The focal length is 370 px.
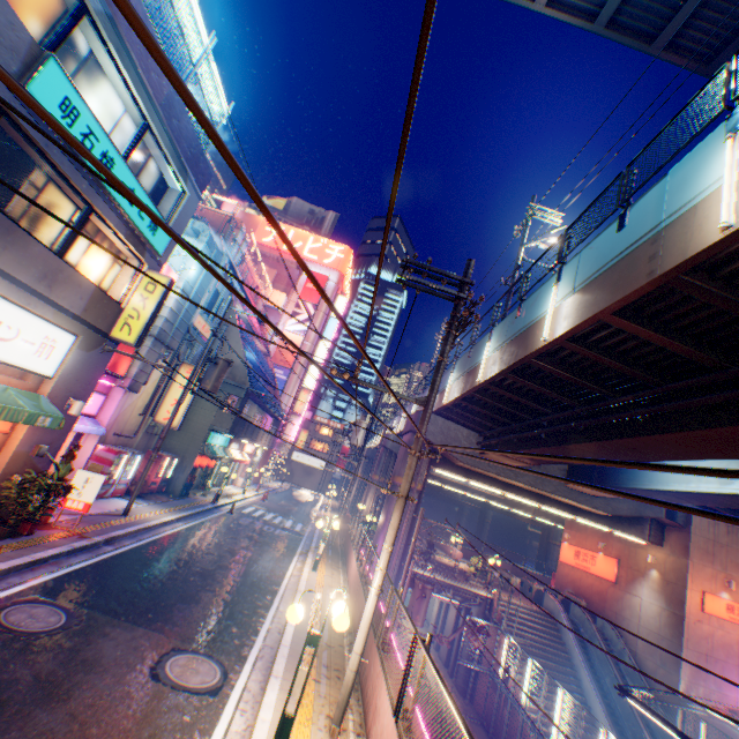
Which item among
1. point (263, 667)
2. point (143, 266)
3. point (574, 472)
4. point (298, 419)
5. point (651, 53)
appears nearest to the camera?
point (263, 667)

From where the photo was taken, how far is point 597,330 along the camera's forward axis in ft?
31.8

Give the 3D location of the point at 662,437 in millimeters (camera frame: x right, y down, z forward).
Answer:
(7990, 1844, 10086)

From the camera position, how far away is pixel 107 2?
8023mm

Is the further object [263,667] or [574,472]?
[574,472]

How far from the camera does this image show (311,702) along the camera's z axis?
707 centimetres

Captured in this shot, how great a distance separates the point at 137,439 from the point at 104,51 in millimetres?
15651

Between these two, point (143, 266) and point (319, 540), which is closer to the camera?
point (143, 266)

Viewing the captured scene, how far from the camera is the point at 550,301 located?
10.8m

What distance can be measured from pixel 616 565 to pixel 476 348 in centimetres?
2095

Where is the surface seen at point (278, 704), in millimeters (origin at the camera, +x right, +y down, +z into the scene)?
(-1645, 6089, 6707)

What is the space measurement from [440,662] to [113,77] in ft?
117

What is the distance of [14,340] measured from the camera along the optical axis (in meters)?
8.65

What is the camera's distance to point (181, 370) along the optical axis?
19.5 metres

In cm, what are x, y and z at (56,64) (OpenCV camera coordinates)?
(-623, -607, 735)

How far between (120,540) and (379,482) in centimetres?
2511

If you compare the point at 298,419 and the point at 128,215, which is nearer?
the point at 128,215

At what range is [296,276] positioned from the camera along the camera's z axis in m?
49.2

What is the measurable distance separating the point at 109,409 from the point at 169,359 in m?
3.76

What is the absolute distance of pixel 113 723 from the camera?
5426 millimetres

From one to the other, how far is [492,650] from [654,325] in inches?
895

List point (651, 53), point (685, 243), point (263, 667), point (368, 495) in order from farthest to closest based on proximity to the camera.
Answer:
point (368, 495) → point (651, 53) → point (263, 667) → point (685, 243)

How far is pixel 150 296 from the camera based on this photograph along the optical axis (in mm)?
11969
